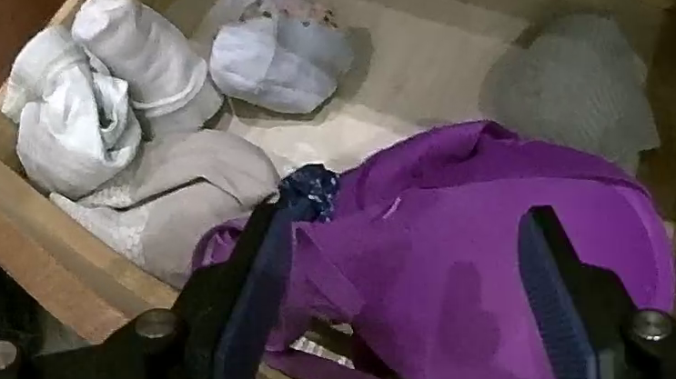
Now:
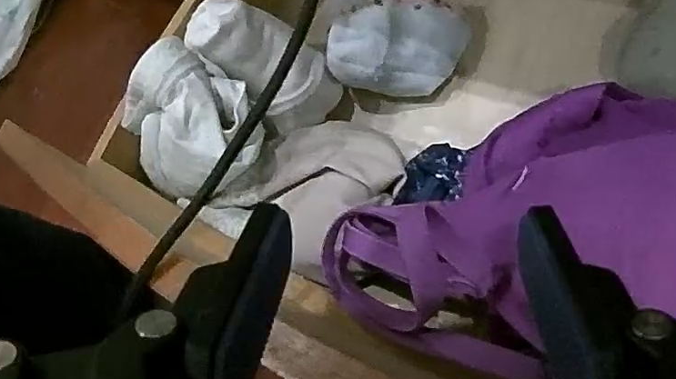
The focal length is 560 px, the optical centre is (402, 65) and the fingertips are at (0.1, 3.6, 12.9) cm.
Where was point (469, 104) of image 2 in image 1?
[345, 125]
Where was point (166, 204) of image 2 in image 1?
[38, 197]
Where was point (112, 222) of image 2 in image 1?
out of view
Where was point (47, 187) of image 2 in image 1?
out of view
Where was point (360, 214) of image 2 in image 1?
[230, 228]
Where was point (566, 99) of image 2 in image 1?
[444, 132]
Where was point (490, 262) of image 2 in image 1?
[356, 287]
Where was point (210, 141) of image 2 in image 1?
[86, 138]
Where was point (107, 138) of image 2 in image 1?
out of view
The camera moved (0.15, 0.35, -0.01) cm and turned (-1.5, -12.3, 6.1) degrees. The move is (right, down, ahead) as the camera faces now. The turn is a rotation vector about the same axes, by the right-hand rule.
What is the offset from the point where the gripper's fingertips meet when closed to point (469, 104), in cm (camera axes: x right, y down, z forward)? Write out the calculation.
In image 1: (345, 125)
Lens distortion: small
With the camera's turn undone = (345, 125) rotated by (1.5, 12.3, -6.1) degrees = (471, 110)
Disparity in y = 110 - 104 = 6 px, too small to triangulate
Estimated depth ≈ 30.4 cm
Right of the camera = (x - centre x) · depth / focal length = (469 - 402) · 30.4 / 560 = 3.6 cm
Down from the camera = (y - centre y) · depth / focal length = (104 - 65) · 30.4 / 560 = 2.1 cm
Offset = (right, down, depth) - fingertips = (3.6, 2.1, 30.4) - (0.1, 3.6, 12.9) = (3.5, -1.5, 17.5) cm
Between the fingers? no
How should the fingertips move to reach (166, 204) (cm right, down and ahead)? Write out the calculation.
In image 1: (38, 197)
Lens distortion: too large to triangulate
Estimated depth ≈ 26.0 cm
Right of the camera ≈ -11.9 cm
Down from the camera ≈ 7.1 cm
Offset = (right, down, depth) - fingertips = (-11.9, 7.1, 26.0) - (0.1, 3.6, 12.9) = (-12.0, 3.5, 13.1) cm
Between the fingers? no
